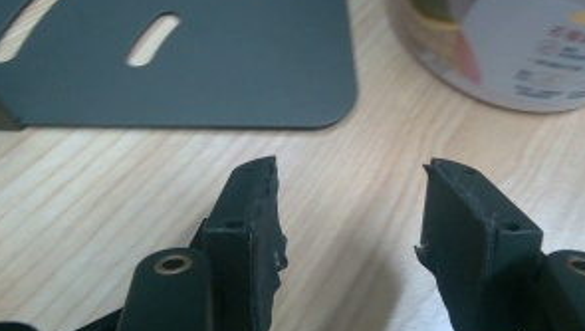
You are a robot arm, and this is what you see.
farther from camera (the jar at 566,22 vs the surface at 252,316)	the jar at 566,22
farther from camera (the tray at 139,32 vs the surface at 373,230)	the tray at 139,32
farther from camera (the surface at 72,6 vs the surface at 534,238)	the surface at 72,6
